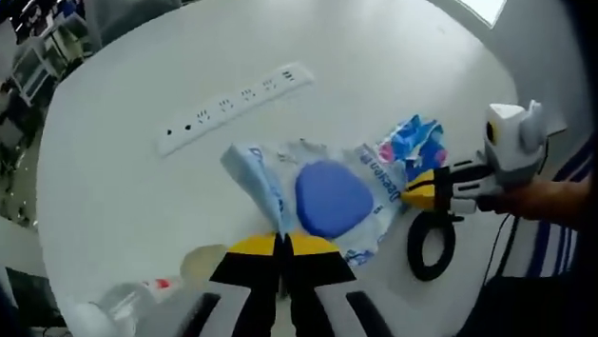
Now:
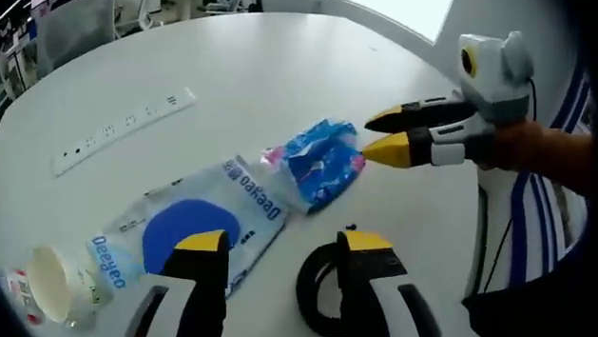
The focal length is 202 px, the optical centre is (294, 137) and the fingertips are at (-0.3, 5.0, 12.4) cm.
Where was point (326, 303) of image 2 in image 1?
[429, 252]
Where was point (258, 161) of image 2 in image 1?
[376, 153]
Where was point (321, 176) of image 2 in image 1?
[420, 169]
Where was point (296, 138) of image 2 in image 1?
[397, 133]
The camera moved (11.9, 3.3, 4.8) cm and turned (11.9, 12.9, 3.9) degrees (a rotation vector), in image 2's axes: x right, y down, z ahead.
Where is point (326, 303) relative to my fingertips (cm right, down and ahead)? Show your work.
In image 1: (429, 252)
Lens distortion: too large to triangulate
Depth by eye ≈ 15.5 cm
Right of the camera ≈ 3.3 cm
Down from the camera ≈ 17.3 cm
Offset = (right, down, depth) - fingertips = (3.3, 17.3, 15.5) - (-0.3, 5.0, 12.4) = (3.6, 12.3, 3.1) cm
If I closed now, would that point be between the fingertips? no
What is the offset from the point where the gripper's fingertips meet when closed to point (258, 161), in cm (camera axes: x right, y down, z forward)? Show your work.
In image 1: (376, 153)
Lens distortion: too large to triangulate
Depth by eye ≈ 26.4 cm
Right of the camera = (x - centre x) · depth / focal length = (258 - 294) · 26.4 / 202 = -4.7 cm
Down from the camera = (y - centre y) · depth / focal length = (161 - 137) · 26.4 / 202 = 3.1 cm
Offset = (right, down, depth) - fingertips = (-4.7, 3.1, 26.4) - (-0.3, 5.0, 12.4) = (-4.4, -1.9, 14.0) cm
If I closed now, would that point be between the fingertips? no
